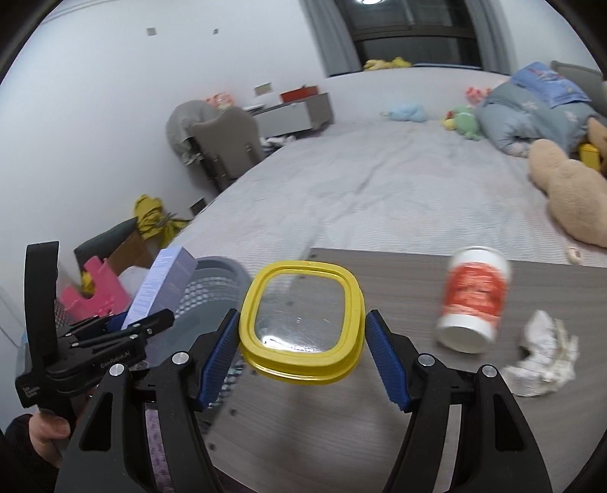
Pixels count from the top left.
Checking: how far is point 299,176 from my camera right now?
Answer:
85.7cm
Point to a yellow-rimmed container, then give the depth in centimeters. If it isn't there, say "can't see it".
Answer:
302,322, 11.6cm
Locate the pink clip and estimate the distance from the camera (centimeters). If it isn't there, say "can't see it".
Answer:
can't see it
Would you say the tabletop at 398,288 lies more than 17cm from where the camera is? Write 1 for yes and 0 for no. If it isn't there, say "can't see it".
Answer:
1
